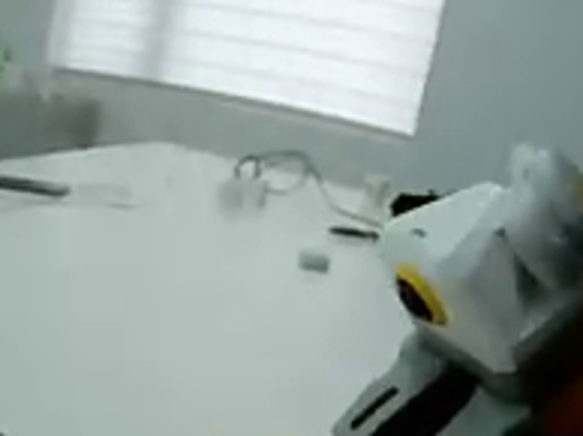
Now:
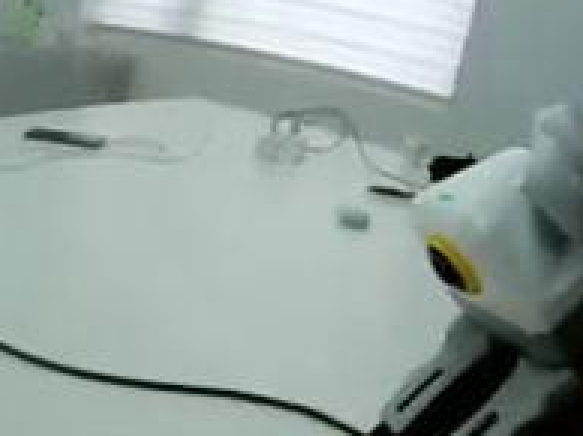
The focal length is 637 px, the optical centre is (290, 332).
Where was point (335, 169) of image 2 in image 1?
[297, 211]
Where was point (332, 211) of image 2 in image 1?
[293, 255]
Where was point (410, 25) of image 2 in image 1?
[372, 63]
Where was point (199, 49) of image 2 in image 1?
[164, 92]
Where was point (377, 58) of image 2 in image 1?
[340, 97]
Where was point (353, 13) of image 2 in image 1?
[315, 53]
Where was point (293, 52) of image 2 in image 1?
[256, 94]
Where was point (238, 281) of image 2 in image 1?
[199, 328]
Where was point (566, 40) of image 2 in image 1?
[527, 73]
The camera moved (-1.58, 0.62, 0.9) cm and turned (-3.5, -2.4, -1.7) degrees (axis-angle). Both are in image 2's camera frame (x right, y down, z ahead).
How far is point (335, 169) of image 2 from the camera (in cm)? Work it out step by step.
Same point in image 1: (297, 211)
Lens distortion: small
Without the rotation = (297, 211) rotated by (3.5, 2.4, 1.7) degrees = (328, 171)
Parallax in x = 328 - 335 = -7 px, too small to triangulate
Depth by eye ~ 146.7 cm
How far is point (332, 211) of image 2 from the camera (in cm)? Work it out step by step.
Same point in image 1: (293, 255)
Lens distortion: small
Without the rotation = (293, 255) rotated by (3.5, 2.4, 1.7) degrees = (323, 216)
Parallax in x = 323 - 332 = -9 px, too small to triangulate
Depth by eye ~ 112.5 cm
